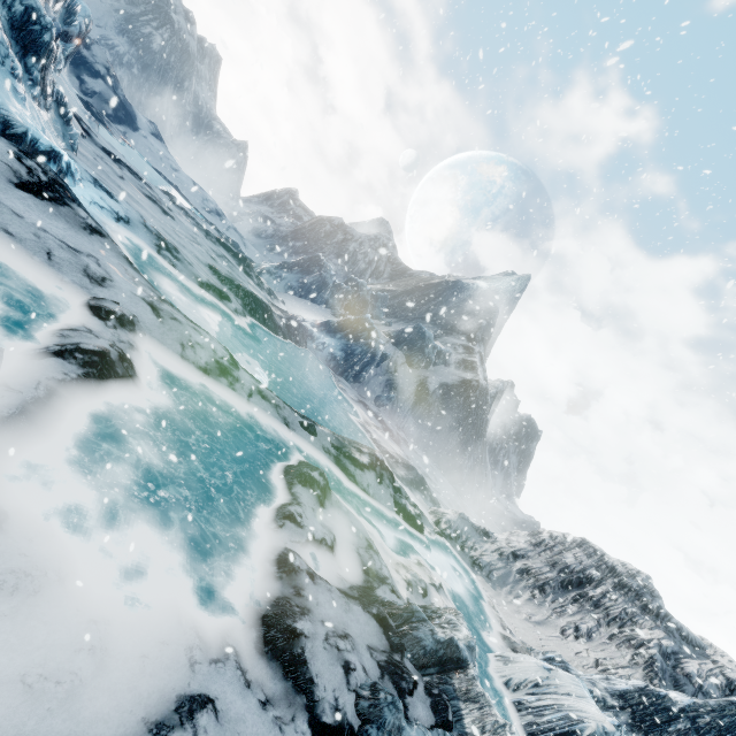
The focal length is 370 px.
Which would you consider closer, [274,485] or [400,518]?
[274,485]

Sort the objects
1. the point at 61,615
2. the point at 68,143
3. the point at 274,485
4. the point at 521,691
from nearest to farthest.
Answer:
the point at 61,615
the point at 274,485
the point at 521,691
the point at 68,143

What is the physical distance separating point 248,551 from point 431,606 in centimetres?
390

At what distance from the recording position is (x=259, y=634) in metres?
4.21

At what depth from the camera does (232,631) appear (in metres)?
4.08

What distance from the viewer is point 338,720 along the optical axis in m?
3.85

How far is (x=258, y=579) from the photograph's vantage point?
506cm

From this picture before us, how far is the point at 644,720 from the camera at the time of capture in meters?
10.0

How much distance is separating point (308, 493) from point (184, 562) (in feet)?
11.7

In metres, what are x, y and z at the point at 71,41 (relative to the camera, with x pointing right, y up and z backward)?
(-20.37, 22.43, -25.31)

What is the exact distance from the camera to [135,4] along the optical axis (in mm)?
79875

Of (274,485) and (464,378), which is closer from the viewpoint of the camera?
(274,485)

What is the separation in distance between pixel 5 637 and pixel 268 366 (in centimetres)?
1371

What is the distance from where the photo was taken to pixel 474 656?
233 inches

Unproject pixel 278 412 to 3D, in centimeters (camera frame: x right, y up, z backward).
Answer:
(-260, -129, -1075)

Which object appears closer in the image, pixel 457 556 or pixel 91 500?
pixel 91 500

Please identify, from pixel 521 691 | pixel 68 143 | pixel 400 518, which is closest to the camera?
pixel 521 691

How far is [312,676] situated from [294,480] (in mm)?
4061

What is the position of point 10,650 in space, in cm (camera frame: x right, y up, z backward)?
(-248, -196, -256)

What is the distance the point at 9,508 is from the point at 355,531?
6.67 metres

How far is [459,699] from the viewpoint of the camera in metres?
4.98

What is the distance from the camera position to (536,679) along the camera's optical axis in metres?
8.98

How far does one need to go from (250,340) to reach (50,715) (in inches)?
579
